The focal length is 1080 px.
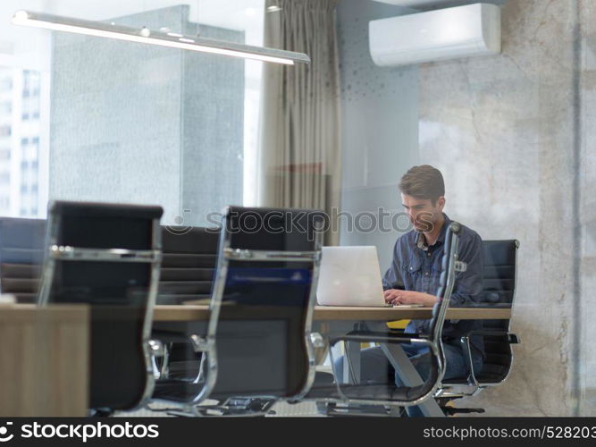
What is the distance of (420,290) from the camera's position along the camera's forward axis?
17.0ft

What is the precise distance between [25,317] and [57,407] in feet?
1.32

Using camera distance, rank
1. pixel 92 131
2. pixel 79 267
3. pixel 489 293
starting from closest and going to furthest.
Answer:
pixel 79 267, pixel 92 131, pixel 489 293

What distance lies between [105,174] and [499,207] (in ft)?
8.04

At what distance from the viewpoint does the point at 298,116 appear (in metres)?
5.37

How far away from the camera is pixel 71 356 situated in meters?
4.05

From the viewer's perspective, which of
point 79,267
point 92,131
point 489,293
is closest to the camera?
point 79,267

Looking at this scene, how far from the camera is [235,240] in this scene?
4.19 meters

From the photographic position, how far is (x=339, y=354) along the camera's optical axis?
16.0 feet

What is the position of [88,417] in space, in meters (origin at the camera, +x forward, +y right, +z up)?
(4.23, -0.82, -0.76)

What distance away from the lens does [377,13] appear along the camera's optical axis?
5784mm

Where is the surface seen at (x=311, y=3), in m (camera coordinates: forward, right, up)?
(5.36, 0.07, 1.10)

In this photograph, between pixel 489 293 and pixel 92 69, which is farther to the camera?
pixel 489 293

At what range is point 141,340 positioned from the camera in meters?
4.07

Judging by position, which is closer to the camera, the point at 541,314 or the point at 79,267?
the point at 79,267

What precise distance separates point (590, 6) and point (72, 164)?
329cm

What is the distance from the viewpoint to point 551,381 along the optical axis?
620 centimetres

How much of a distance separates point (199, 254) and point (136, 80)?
33.6 inches

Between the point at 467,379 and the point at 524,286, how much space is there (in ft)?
2.82

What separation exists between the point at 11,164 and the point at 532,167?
3010 millimetres

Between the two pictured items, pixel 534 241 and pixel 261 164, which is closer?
pixel 261 164

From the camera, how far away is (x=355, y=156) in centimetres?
553

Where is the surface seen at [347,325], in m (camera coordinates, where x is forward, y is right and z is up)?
(4.85, 0.22, -0.46)
